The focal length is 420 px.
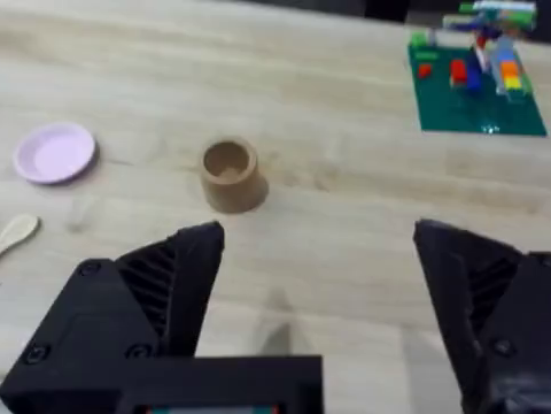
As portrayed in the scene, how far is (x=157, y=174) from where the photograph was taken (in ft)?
1.539

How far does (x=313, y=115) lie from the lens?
512 mm

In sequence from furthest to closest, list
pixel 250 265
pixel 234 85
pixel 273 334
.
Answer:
pixel 234 85
pixel 250 265
pixel 273 334

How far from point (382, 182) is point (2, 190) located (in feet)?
1.309

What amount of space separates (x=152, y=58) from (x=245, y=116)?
15.9 cm

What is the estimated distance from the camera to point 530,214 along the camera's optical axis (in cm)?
43.9

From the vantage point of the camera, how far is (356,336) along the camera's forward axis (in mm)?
380

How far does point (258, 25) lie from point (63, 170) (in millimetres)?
326

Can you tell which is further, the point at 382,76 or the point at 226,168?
the point at 382,76

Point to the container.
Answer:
[231,174]

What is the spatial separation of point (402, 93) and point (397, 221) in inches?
7.55

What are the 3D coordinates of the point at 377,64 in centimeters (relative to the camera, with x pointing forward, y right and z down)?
(56.0, 13.9, -19.4)

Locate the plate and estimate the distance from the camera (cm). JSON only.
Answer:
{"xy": [55, 154], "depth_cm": 47.5}

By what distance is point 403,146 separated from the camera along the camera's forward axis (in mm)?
487

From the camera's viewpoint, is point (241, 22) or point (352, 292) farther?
point (241, 22)

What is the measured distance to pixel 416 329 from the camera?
1.250ft

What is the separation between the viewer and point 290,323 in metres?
0.386

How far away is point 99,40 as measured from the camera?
1.900ft

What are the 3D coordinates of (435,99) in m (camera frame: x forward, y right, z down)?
(0.523, 0.206, -0.139)
